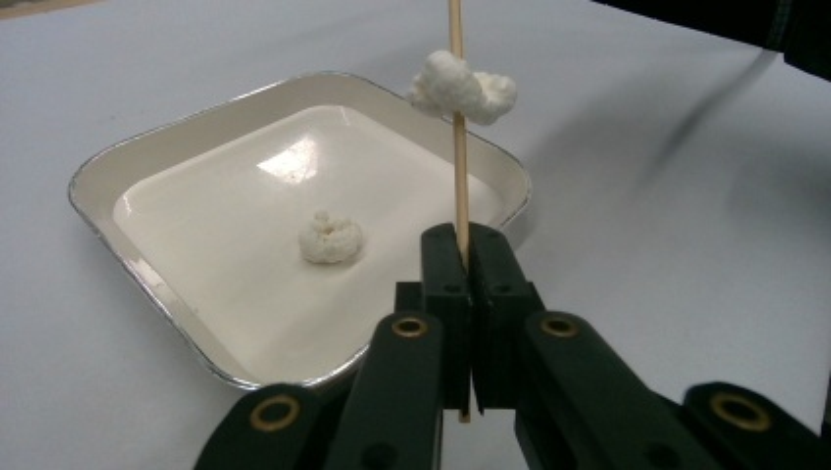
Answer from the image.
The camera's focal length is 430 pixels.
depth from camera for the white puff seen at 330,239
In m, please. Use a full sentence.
The white puff seen at 330,239 sits 0.163 meters from the camera.

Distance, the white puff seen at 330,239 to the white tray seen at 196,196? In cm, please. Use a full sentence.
The segment joining the white puff seen at 330,239 and the white tray seen at 196,196 has a length of 7.4 centimeters.

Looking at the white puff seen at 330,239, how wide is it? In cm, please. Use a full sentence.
Measured across, the white puff seen at 330,239 comes to 2.2 centimeters.

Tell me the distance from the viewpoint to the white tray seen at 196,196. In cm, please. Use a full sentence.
The distance between the lens and the white tray seen at 196,196 is 19.0 centimeters.

